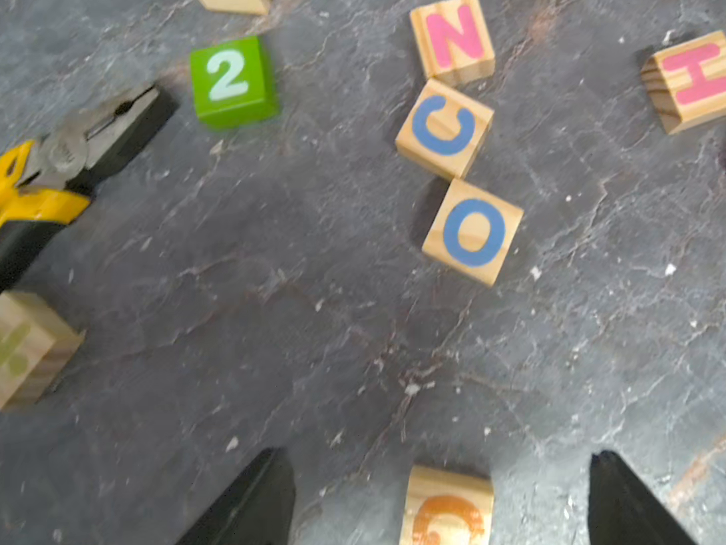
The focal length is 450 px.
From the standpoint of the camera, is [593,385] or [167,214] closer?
[593,385]

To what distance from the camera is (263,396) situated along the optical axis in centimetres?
18.8

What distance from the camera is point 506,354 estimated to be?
0.170 metres

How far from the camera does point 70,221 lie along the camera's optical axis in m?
0.210

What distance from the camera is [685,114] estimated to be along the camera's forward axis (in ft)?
0.494

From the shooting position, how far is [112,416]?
0.200 meters

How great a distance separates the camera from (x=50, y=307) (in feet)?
0.684

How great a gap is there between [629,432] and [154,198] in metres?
0.211

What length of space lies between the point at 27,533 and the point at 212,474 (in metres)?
0.072

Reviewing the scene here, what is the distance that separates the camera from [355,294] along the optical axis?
0.185 m

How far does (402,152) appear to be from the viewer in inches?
7.06

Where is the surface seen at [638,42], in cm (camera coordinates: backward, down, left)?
(-17.0, -9.3, -12.0)

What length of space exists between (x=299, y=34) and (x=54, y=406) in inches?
6.87

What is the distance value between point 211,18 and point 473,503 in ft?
0.719

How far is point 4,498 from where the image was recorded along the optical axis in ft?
0.673

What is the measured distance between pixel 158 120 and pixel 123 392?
0.105 m

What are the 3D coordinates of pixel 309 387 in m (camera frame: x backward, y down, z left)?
(-0.185, 0.041, 0.019)

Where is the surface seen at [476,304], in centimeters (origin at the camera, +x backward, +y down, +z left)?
(-17.4, 1.1, -4.6)

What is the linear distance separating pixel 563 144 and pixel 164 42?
0.185 meters

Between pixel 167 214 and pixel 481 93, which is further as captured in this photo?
pixel 167 214

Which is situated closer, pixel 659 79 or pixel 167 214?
pixel 659 79
